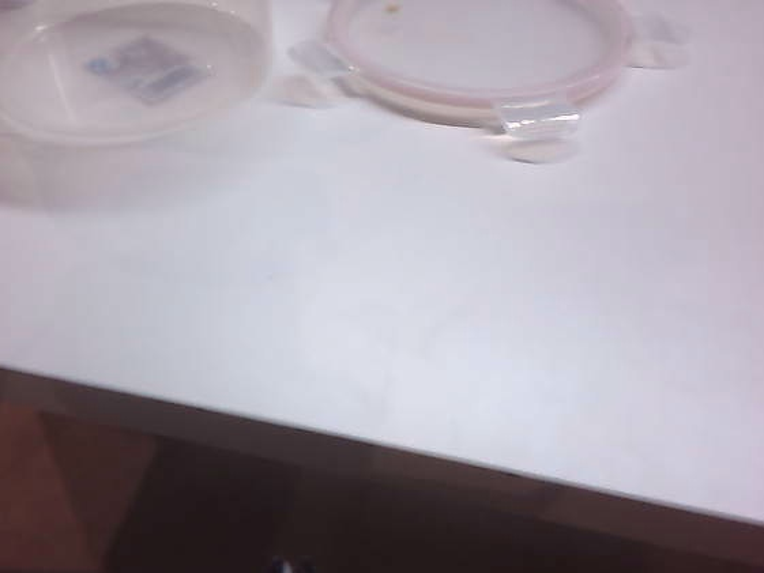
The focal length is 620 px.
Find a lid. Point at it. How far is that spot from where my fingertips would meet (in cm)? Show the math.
Where the fingertips would meet: at (287, 565), depth ≈ 9.6 cm
Lid: at (454, 53), depth ≈ 31.5 cm
Forward = object depth - fingertip depth = 31.5 - 9.6 = 21.9 cm
Right of the fingertips ≈ 6.4 cm
Down from the fingertips ≈ -17.4 cm
Total distance = √(forward² + right² + down²) = √(21.9² + 6.4² + (-17.4)²) = 28.7 cm
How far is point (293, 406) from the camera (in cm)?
18.8
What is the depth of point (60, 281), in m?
0.223
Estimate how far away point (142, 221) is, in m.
0.243
